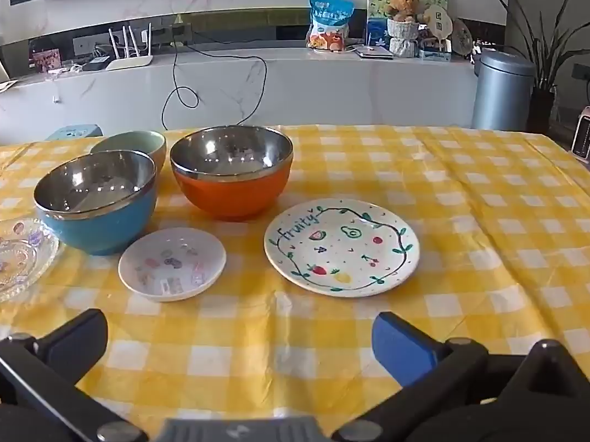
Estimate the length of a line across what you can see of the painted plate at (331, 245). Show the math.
True span ≈ 13.9 cm
Edges: (265, 238), (419, 257)
Span in the image = √((419 − 265)² + (257 − 238)²) = 155 px
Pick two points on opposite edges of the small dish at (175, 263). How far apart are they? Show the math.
True span ≈ 9.4 cm
Edges: (119, 268), (225, 261)
Span in the image = √((225 − 119)² + (268 − 261)²) = 106 px
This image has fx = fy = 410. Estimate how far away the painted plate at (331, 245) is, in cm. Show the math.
Distance = focal length × true span / span in the image = 410 × 13.9 / 155 = 36.8 cm
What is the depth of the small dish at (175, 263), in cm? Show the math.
Distance = focal length × true span / span in the image = 410 × 9.4 / 106 = 36.4 cm
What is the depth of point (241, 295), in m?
0.329
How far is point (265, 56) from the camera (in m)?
1.521
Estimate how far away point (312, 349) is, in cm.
27.8
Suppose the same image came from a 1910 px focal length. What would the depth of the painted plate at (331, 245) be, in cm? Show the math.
Distance = focal length × true span / span in the image = 1910 × 13.9 / 155 = 171.3 cm
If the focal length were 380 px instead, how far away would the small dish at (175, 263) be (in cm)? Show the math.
Distance = focal length × true span / span in the image = 380 × 9.4 / 106 = 33.7 cm
